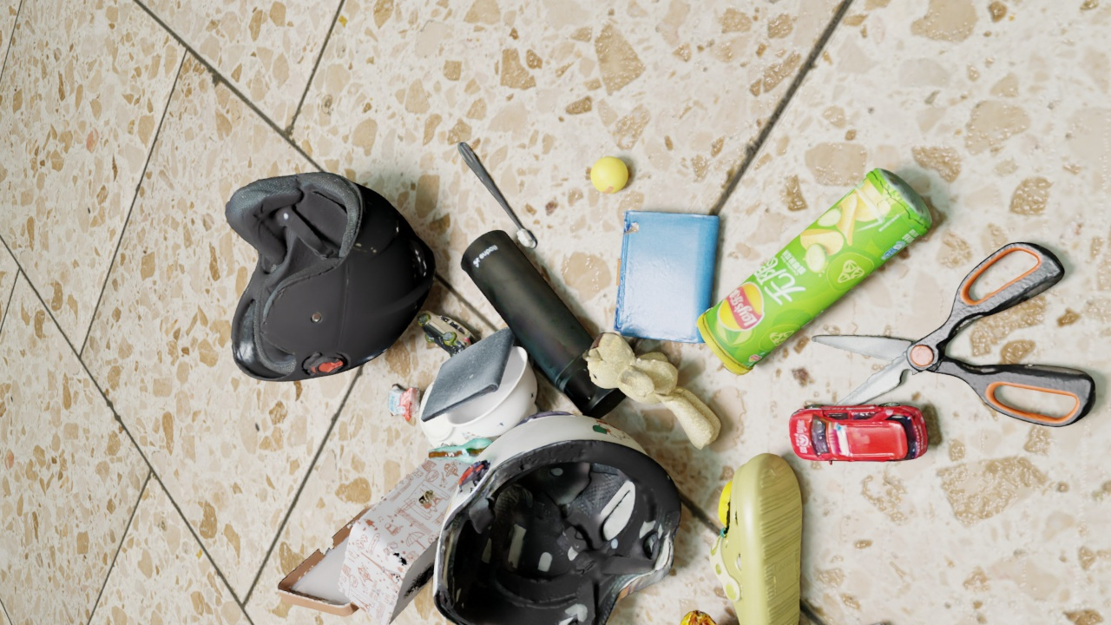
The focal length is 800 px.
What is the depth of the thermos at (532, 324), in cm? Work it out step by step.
Opposite edges: (475, 240), (611, 410)
Actual size across the line of sight ≈ 24.5 cm
Size in the image = sqrt((611 - 475)^2 + (410 - 240)^2) = 218 px
Depth = focal length * actual size / size in the image = 800 * 24.5 / 218 = 89.9 cm
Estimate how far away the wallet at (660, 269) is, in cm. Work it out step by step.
Opposite edges: (672, 213), (660, 340)
Actual size across the line of sight ≈ 13.2 cm
Size in the image = sqrt((672 - 660)^2 + (340 - 213)^2) = 128 px
Depth = focal length * actual size / size in the image = 800 * 13.2 / 128 = 82.5 cm
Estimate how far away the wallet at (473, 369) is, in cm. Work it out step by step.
Opposite edges: (509, 329), (422, 421)
Actual size across the line of sight ≈ 14.6 cm
Size in the image = sqrt((509 - 422)^2 + (421 - 329)^2) = 127 px
Depth = focal length * actual size / size in the image = 800 * 14.6 / 127 = 92.0 cm
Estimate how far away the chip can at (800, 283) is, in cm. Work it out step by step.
Opposite edges: (715, 355), (913, 188)
Actual size across the line of sight ≈ 23.5 cm
Size in the image = sqrt((913 - 715)^2 + (355 - 188)^2) = 259 px
Depth = focal length * actual size / size in the image = 800 * 23.5 / 259 = 72.6 cm
